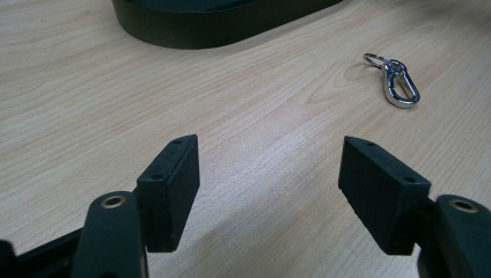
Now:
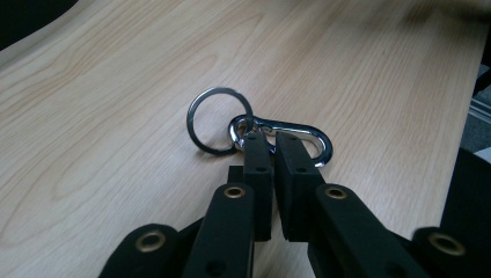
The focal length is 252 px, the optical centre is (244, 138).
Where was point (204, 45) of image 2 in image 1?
[423, 22]
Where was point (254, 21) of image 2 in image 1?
[447, 17]
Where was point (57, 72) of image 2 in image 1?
[352, 20]
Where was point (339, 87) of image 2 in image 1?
out of view
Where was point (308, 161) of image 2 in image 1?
on the gripper
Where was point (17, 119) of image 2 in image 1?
[345, 32]
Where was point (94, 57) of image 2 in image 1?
[367, 18]
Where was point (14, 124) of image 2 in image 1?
[345, 33]
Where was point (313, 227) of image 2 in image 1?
on the gripper
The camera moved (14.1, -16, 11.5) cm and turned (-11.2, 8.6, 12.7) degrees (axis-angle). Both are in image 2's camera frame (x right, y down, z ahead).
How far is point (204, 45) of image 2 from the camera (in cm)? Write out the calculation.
In image 1: (423, 22)
Lens distortion: small
With the camera's turn undone = (423, 22) rotated by (11.2, -8.6, -12.7) degrees = (355, -66)
Disparity in x = 355 - 204 = 151 px
Pixels from centre = 355 - 244 = 111 px
Depth = (focal length * move right - pixels from centre * move ahead) / disparity = (252 * 14.1 - 111 * 11.5) / 151 = (3553.2 - 1276.5) / 151 = 2276.7 / 151 = 15.1 cm
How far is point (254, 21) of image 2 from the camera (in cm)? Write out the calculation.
In image 1: (447, 17)
Lens distortion: small
With the camera's turn undone = (447, 17) rotated by (11.2, -8.6, -12.7) degrees = (376, -75)
Disparity in x = 376 - 254 = 122 px
Pixels from centre = 376 - 244 = 132 px
Depth = (focal length * move right - pixels from centre * move ahead) / disparity = (252 * 14.1 - 132 * 11.5) / 122 = (3553.2 - 1518) / 122 = 2035.2 / 122 = 16.7 cm
